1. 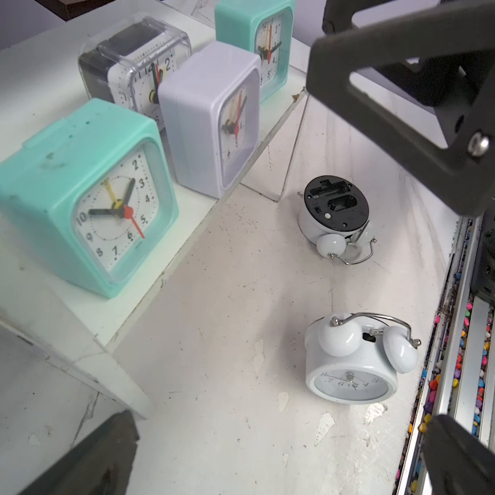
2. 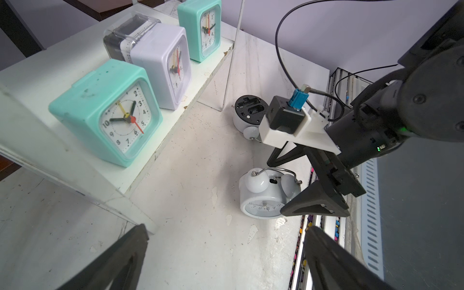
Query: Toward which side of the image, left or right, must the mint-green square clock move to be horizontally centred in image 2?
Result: right
